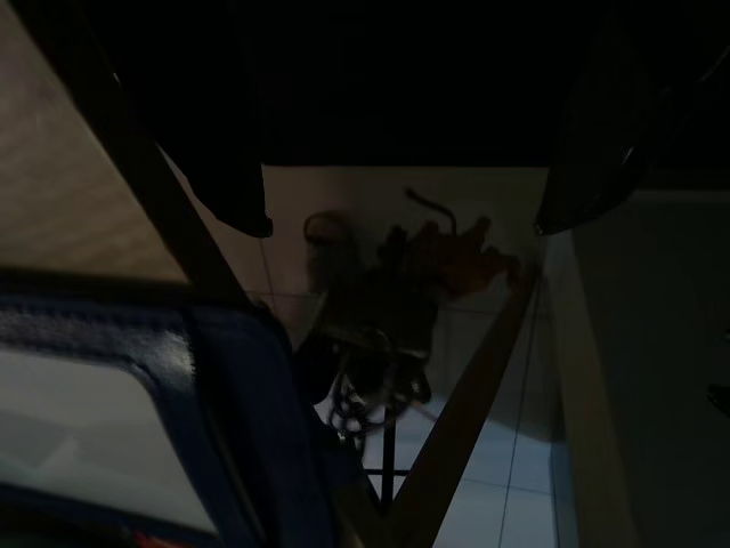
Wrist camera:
**Estimate the distance between the camera and the surface at (602, 177).
Options: 8.3 centimeters | 5.9 centimeters**
8.3 centimeters

**Distance of the surface at (103, 305) from the lens?
Options: 2.4 centimeters | 16.2 centimeters | 8.6 centimeters | 4.5 centimeters**
8.6 centimeters

**In this picture, how far from the camera is the surface at (46, 362)?
Options: 9.9 centimeters | 16.4 centimeters**
9.9 centimeters

**Which has the larger depth value, the surface at (108, 258) or the surface at (487, 343)?
Options: the surface at (108, 258) | the surface at (487, 343)**
the surface at (487, 343)

**Depth to the surface at (100, 219), please.
Options: 12.0 centimeters | 3.4 centimeters | 5.2 centimeters | 7.9 centimeters**
7.9 centimeters

**Compute the depth of the surface at (143, 133) in camera coordinates.
Options: 7.4 centimeters | 3.8 centimeters**
7.4 centimeters

